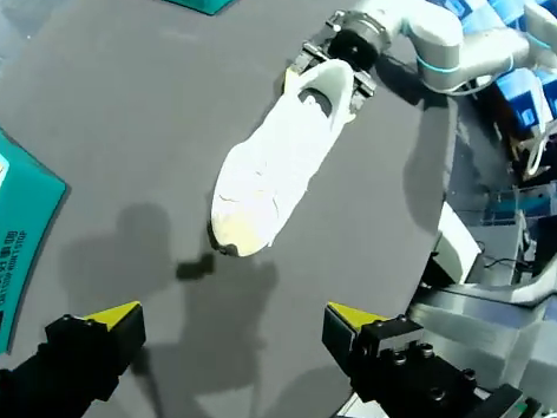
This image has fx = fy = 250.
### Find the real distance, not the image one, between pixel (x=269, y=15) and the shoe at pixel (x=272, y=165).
14.1in

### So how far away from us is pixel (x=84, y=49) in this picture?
11.1in

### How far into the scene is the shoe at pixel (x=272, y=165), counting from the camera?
11.1in

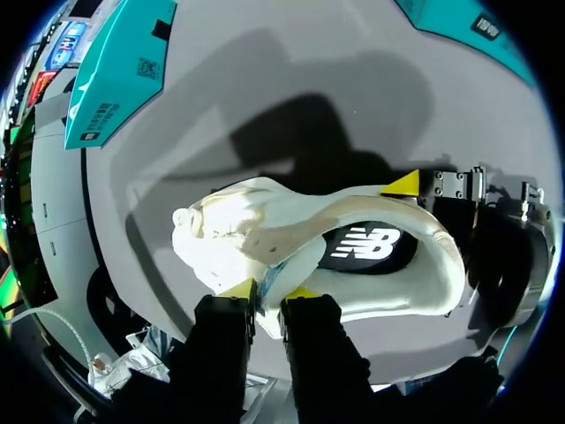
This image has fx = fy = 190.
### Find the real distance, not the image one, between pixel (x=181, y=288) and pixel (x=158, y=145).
10.7in

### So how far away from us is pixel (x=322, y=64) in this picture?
6.0in

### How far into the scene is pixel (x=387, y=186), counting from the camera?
5.1in

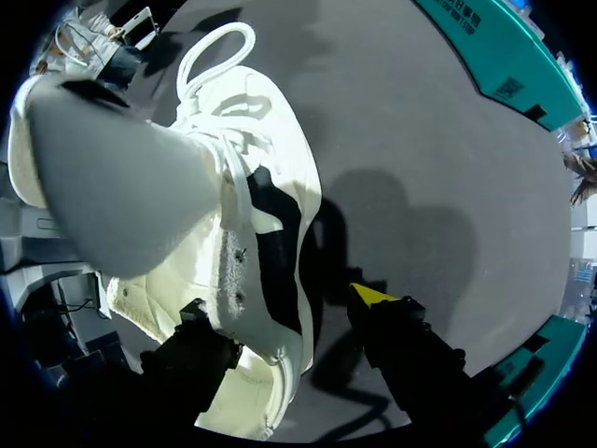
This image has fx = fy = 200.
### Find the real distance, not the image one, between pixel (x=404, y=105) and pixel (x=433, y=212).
4.4in

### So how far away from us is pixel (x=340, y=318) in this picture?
6.1in

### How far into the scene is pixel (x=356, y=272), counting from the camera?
6.2in

